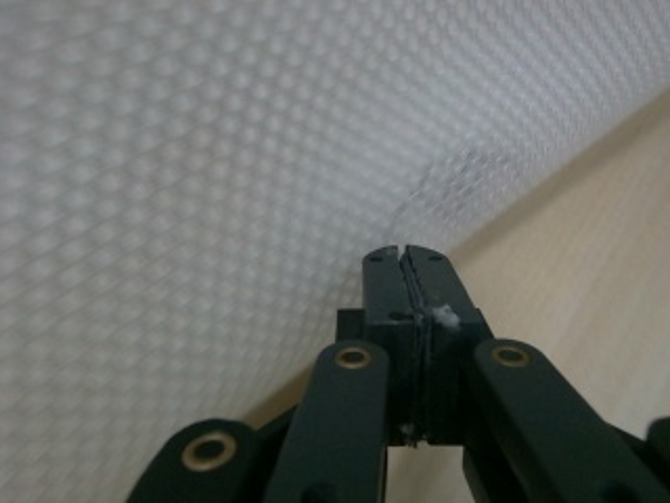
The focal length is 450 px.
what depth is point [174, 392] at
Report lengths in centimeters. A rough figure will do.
about 9 cm
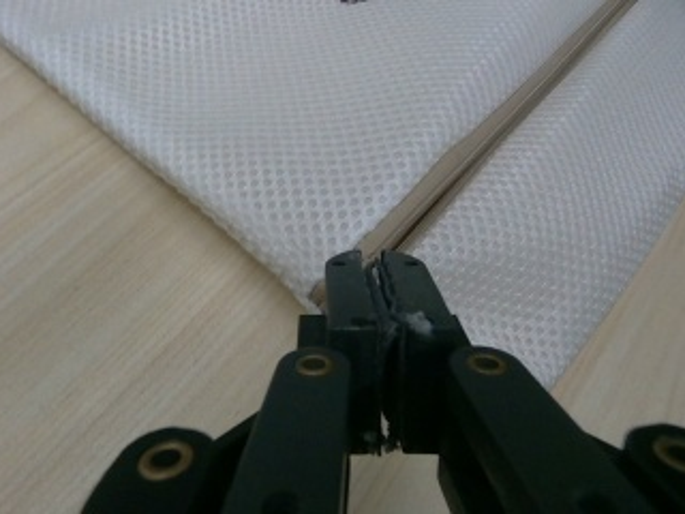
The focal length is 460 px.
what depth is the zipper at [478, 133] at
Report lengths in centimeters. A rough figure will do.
about 18 cm
